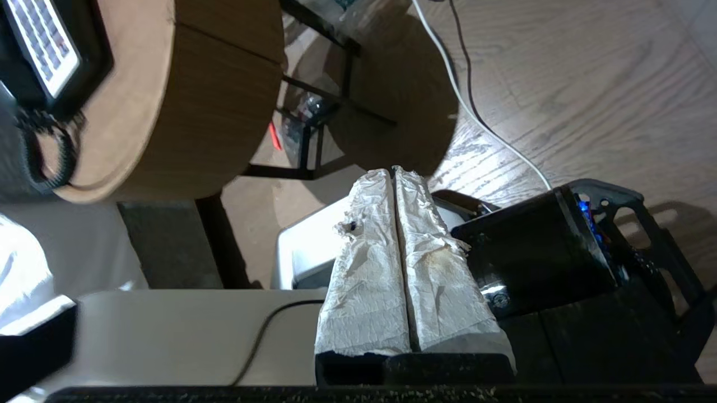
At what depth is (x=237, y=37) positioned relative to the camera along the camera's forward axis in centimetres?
41.1

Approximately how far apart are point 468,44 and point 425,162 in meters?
0.28

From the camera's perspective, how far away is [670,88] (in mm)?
636

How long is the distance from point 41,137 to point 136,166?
22.0cm

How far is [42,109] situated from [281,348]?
39.7 cm

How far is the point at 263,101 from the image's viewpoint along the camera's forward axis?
1.528ft

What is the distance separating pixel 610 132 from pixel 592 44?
175 mm

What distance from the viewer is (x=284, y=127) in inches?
40.29

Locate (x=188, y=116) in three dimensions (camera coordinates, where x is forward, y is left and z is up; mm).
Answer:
(392, 185, 92)

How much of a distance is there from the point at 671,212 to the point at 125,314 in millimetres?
835

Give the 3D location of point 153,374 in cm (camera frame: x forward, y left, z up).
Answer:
(26.9, 15.4, -13.1)

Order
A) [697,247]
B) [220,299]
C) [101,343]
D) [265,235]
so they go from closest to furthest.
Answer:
[101,343], [220,299], [697,247], [265,235]

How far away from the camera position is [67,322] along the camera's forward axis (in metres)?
0.25

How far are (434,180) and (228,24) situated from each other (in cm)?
58.1

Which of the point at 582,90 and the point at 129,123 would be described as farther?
the point at 582,90

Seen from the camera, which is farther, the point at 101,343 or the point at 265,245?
the point at 265,245

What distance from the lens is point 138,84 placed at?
0.38 m

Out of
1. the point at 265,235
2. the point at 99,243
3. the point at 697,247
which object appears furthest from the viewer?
the point at 265,235

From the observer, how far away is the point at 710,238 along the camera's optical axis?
2.027ft

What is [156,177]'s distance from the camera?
1.379 feet

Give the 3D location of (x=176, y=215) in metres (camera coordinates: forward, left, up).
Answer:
(1.011, 0.512, -0.039)

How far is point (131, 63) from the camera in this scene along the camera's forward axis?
1.242 ft

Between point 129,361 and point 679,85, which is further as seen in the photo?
point 679,85
